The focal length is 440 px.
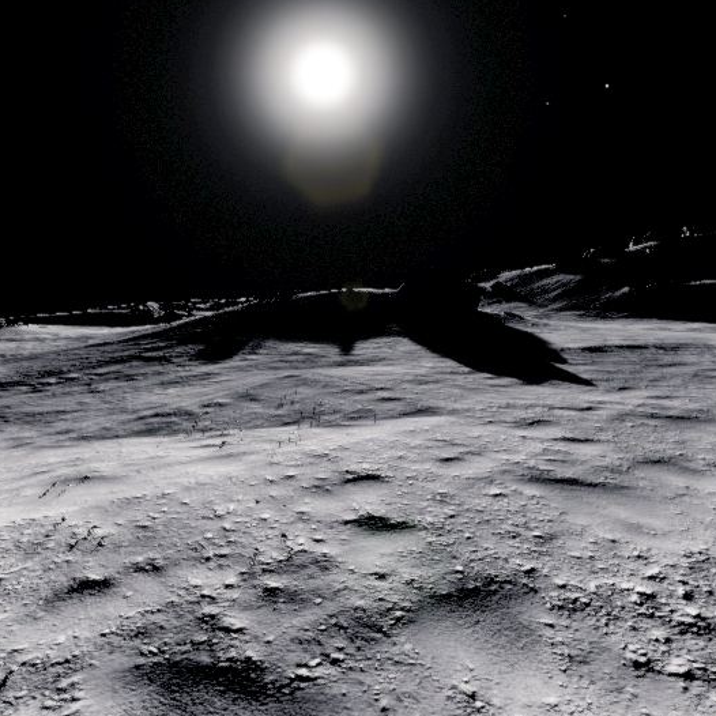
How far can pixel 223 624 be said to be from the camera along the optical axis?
2802 millimetres

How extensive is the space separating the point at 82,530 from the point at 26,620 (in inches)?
44.8

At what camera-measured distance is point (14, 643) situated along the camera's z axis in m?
2.63

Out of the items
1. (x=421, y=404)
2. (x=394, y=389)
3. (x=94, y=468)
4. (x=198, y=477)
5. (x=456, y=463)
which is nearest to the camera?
(x=198, y=477)

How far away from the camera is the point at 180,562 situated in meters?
3.44

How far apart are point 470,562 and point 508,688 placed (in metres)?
1.14

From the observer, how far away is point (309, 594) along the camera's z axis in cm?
309

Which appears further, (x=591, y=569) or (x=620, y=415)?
(x=620, y=415)

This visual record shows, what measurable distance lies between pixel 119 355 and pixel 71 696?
22277mm

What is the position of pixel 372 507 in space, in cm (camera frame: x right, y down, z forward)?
(15, 151, 439)

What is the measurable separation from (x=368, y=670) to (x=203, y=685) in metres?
0.89

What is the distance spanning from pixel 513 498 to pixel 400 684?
2657 millimetres

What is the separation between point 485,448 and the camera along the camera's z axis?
20.5 feet

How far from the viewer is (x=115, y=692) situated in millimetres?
2314

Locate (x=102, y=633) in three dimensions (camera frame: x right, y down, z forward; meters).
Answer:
(-1.57, 1.70, 2.71)

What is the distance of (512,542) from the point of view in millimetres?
3774

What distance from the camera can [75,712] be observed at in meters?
2.20

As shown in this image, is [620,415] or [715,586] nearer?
[715,586]

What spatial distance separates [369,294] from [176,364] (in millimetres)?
15870

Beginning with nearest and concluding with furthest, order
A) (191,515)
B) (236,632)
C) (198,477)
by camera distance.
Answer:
(236,632)
(191,515)
(198,477)

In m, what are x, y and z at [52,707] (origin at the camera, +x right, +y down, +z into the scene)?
(-1.54, 1.77, 2.23)

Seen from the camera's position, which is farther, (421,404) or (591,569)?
(421,404)

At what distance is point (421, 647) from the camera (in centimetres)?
263
